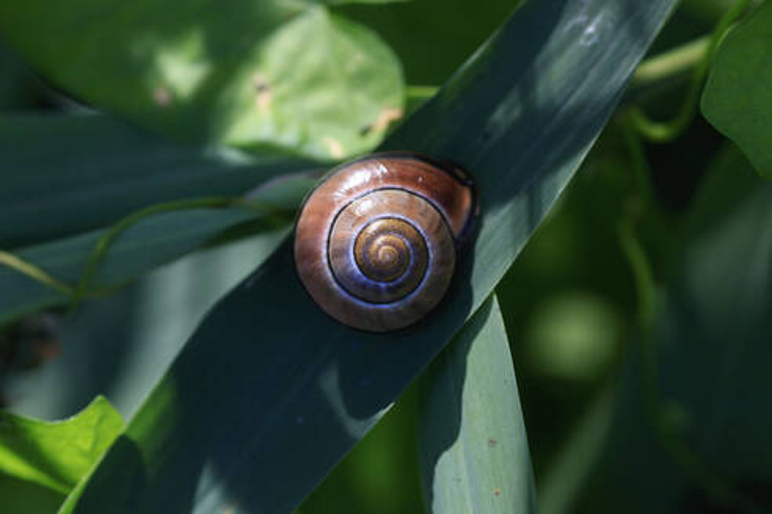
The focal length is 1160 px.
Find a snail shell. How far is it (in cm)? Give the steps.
Pixel: (383, 238)
Endpoints: (320, 306), (451, 166)
Size in pixels = √((451 - 320)² + (306 - 166)²) = 192 px
Physical size ≈ 2.1 cm
Distance = focal length · physical size / size in pixels = 1160 · 2.1 / 192 = 12.7 cm
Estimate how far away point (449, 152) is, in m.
0.12
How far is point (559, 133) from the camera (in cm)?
11.8
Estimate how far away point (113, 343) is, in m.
0.18
